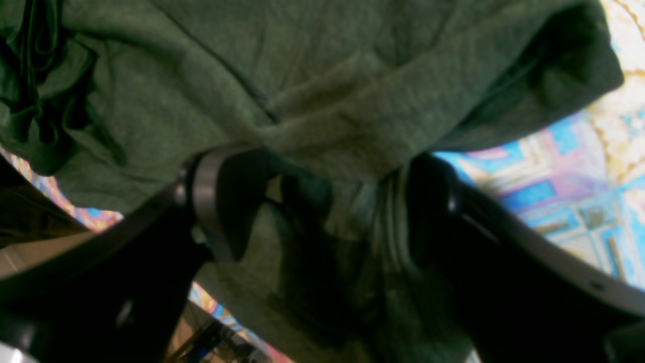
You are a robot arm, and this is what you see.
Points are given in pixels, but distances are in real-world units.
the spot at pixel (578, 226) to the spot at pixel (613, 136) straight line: 2.5 cm
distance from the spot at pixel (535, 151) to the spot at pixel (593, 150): 1.4 cm
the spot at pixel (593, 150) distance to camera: 7.4 cm
